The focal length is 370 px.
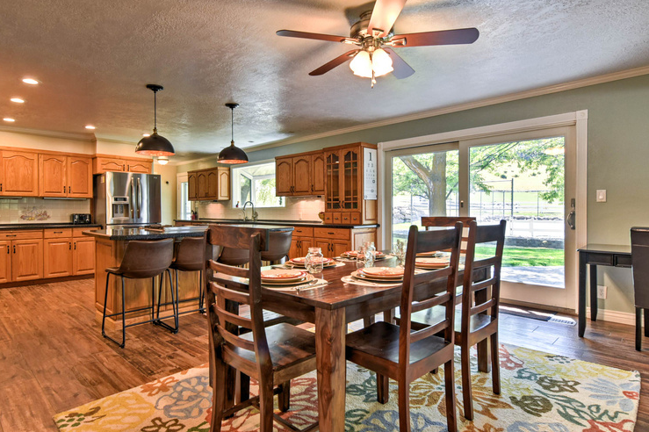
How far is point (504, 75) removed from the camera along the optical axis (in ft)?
12.2

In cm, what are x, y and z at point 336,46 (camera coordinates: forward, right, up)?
(291, 9, 135)

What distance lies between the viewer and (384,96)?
4344mm

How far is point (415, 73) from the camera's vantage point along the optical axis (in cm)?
358

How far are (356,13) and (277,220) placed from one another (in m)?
5.24

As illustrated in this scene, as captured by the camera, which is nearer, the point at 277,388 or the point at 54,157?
the point at 277,388

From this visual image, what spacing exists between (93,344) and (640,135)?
17.3ft

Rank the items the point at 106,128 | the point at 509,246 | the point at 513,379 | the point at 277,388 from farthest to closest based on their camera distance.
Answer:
the point at 106,128
the point at 509,246
the point at 513,379
the point at 277,388

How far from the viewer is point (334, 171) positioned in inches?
233

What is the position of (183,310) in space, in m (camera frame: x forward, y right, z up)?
(4.07, -1.58, -1.04)

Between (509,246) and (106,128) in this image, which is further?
(106,128)

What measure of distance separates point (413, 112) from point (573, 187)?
2.09m

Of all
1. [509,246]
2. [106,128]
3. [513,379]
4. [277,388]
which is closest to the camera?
[277,388]

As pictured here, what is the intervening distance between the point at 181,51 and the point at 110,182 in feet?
14.2

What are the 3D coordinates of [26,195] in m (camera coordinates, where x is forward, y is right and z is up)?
(5.76, -4.83, 0.34)

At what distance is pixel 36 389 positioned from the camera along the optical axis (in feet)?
7.53

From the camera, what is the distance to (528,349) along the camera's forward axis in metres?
3.04

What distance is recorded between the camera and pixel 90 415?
2.00m

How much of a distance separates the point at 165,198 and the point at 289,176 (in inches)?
170

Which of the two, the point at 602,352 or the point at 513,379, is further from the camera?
the point at 602,352

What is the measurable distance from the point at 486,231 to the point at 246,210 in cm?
654

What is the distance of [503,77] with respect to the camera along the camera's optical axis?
375cm

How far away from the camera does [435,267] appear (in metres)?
2.15
